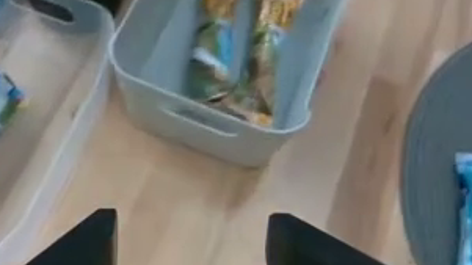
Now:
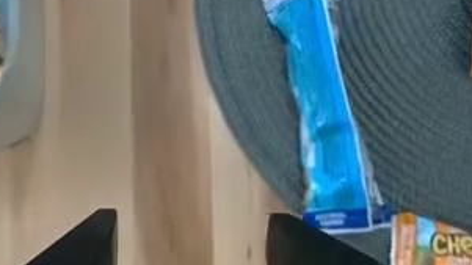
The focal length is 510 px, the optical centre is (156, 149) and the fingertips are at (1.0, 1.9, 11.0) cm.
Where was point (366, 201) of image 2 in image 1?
out of view
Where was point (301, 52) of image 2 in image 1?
out of view
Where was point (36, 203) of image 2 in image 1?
[246, 216]
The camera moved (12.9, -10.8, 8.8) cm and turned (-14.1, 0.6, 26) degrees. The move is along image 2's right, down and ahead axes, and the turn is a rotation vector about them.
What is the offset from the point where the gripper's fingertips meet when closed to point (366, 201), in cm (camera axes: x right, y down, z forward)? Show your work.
Match in image 1: out of view, so can't triangulate
Estimated depth ≈ 25.6 cm
Right of the camera = (x - centre x) · depth / focal length = (366 - 156) · 25.6 / 510 = 10.5 cm
Down from the camera = (y - centre y) · depth / focal length = (201 - 149) · 25.6 / 510 = 2.6 cm
Offset = (right, down, depth) - fingertips = (10.5, 2.6, 25.6) - (1.0, 1.9, 11.0) = (9.5, 0.7, 14.6) cm
Between the fingers? no
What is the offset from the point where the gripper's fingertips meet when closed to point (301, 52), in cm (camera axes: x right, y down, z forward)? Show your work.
Match in image 1: out of view, so can't triangulate
Estimated depth ≈ 27.2 cm
Right of the camera = (x - centre x) · depth / focal length = (301 - 156) · 27.2 / 510 = 7.7 cm
Down from the camera = (y - centre y) · depth / focal length = (52 - 149) · 27.2 / 510 = -5.2 cm
Offset = (right, down, depth) - fingertips = (7.7, -5.2, 27.2) - (1.0, 1.9, 11.0) = (6.7, -7.1, 16.2) cm
Between the fingers? no
